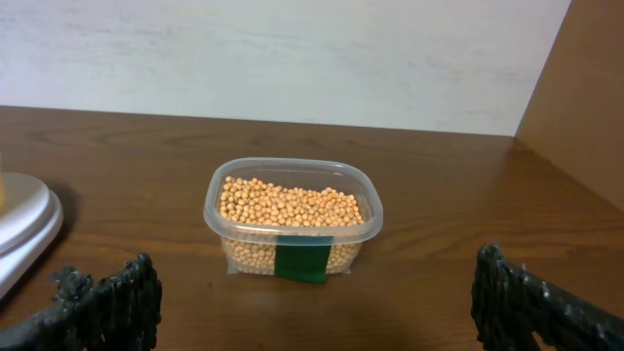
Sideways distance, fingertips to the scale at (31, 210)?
Left 0.26 m.
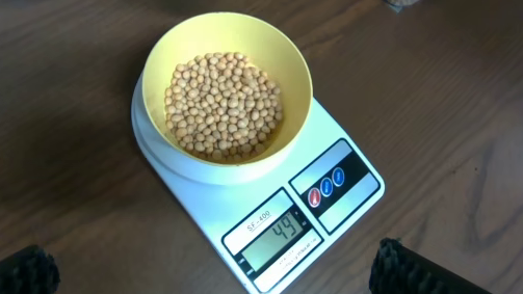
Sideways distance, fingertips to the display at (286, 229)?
Right 0.06 m.
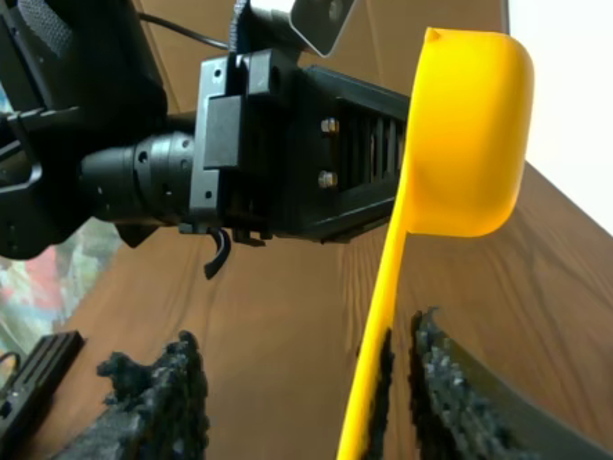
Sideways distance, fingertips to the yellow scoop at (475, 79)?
Right 0.05 m.
